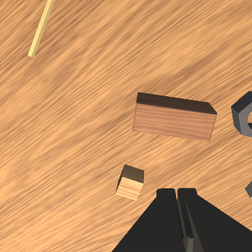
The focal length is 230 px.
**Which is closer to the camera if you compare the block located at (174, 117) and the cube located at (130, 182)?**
the block

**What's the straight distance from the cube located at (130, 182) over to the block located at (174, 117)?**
0.086 metres

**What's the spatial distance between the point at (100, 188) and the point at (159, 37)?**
0.176 metres

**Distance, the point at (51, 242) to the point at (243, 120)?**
0.276 metres

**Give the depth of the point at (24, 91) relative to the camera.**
0.229 metres

